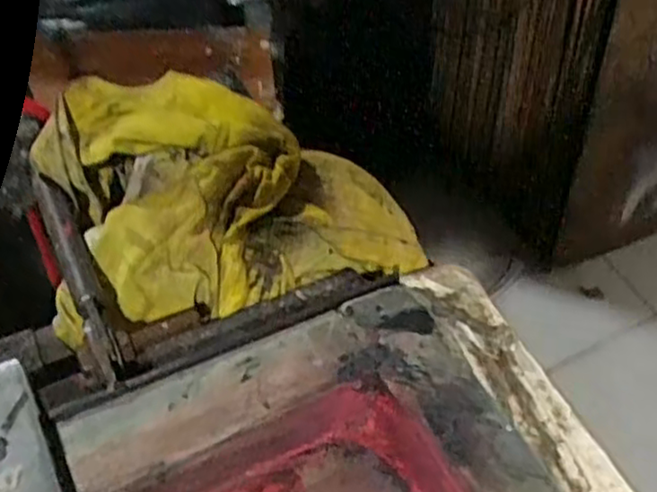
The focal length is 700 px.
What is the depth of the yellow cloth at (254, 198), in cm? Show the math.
Edge pixels: (32, 147), (427, 266)
Real span ≈ 23.0 cm
Span in pixels = √((427 - 32)² + (266 - 147)²) = 413 px
Depth = focal length · real span / span in pixels = 700 · 23.0 / 413 = 39.0 cm
